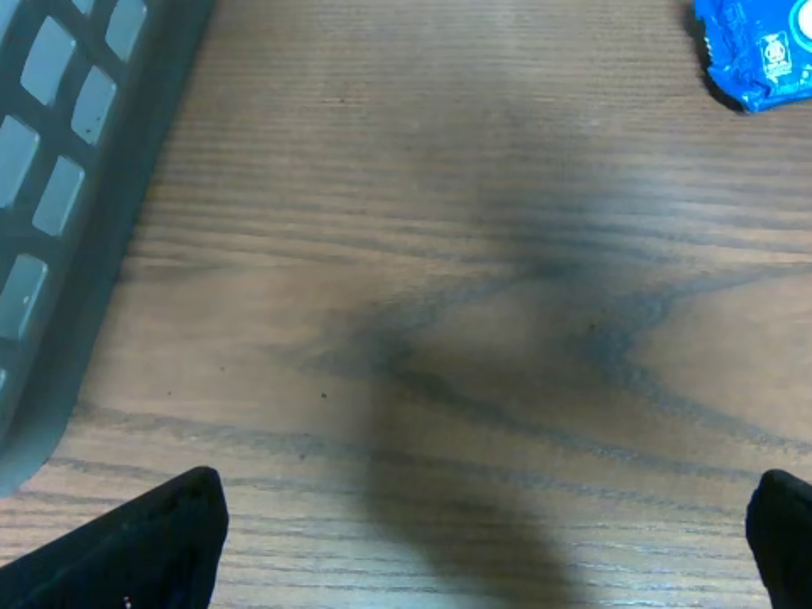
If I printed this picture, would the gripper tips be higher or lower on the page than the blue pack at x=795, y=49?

In the picture, the gripper tips appear lower than the blue pack at x=795, y=49.

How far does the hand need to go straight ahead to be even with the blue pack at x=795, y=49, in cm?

Estimated 17.0 cm.

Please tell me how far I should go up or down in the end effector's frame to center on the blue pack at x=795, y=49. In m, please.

Go 0.068 m up.

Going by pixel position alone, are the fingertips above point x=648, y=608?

Yes.

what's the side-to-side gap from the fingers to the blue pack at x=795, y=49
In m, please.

About 0.126 m to the right.

